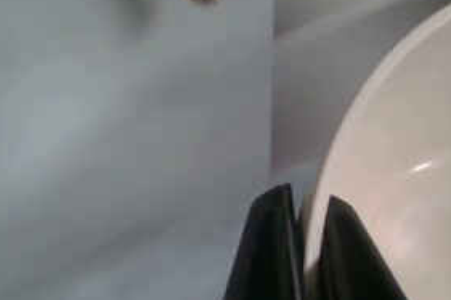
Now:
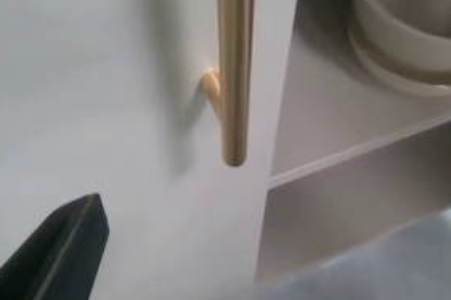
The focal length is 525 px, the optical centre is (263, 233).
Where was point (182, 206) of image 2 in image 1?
[156, 77]
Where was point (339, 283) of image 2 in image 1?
hidden
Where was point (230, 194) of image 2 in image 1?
[221, 59]
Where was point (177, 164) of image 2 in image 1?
[135, 13]
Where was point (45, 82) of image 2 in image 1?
out of view
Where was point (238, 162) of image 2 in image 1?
out of view
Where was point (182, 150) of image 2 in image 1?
out of view
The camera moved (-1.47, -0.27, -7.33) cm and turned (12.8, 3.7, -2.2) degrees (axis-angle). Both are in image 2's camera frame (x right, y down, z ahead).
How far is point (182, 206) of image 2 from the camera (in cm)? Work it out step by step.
Same point in image 1: (156, 77)
Lens distortion: small
Without the rotation = (156, 77) rotated by (-12.8, -3.7, 2.2) degrees = (129, 193)
Disparity in x = 129 - 182 = -53 px
Pixels from centre = 129 - 263 = -134 px
Depth = (focal length * move right - pixels from centre * move ahead) / disparity = (525 * (-1.47) - (-134) * (-7.33)) / (-53) = (-771.75 - 982.22) / (-53) = -1753.97 / (-53) = 33.1 cm
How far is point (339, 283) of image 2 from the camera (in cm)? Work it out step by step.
Same point in image 1: hidden, so can't triangulate
Depth by eye: about 79.9 cm
